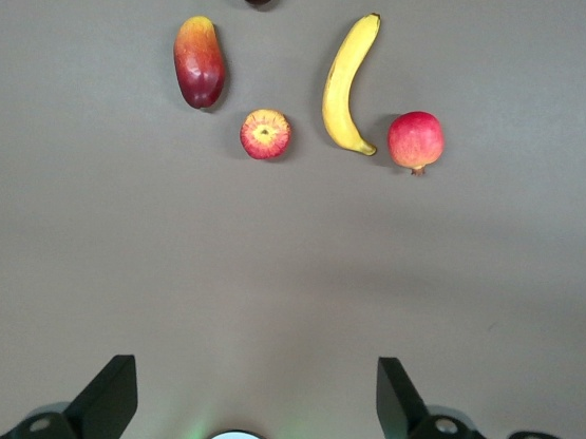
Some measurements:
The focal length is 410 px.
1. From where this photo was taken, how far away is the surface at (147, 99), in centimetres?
61.2 centimetres
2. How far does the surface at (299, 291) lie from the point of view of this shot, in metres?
0.668 metres
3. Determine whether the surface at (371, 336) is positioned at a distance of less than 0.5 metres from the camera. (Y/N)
N
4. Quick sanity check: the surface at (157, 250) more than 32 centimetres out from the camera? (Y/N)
Y
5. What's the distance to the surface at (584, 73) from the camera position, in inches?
23.5 inches
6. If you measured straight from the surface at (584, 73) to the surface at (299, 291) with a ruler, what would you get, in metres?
0.528 metres
